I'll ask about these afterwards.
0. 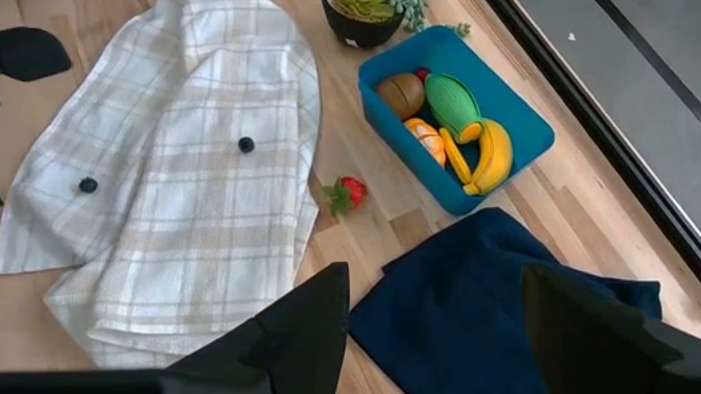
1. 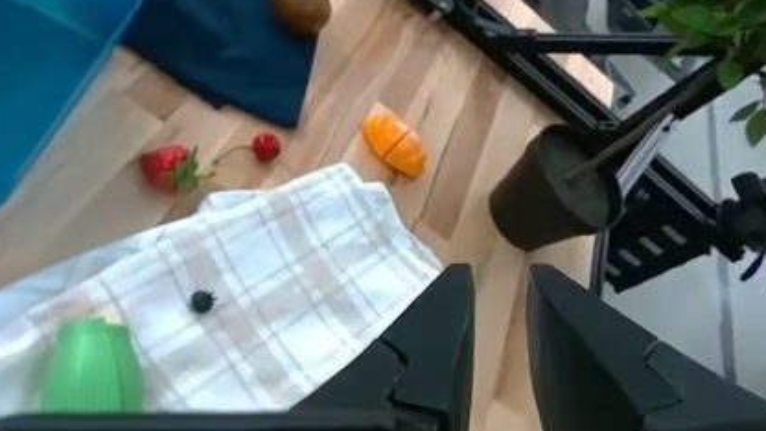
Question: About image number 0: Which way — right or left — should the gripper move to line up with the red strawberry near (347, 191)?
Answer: left

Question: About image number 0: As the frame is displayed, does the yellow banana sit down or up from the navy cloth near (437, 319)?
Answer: up

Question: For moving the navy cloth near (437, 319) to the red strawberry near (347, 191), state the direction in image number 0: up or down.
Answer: up

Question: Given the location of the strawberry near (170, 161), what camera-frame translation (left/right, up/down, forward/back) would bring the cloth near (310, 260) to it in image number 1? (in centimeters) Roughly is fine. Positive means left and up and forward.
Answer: [+9, +7, -4]

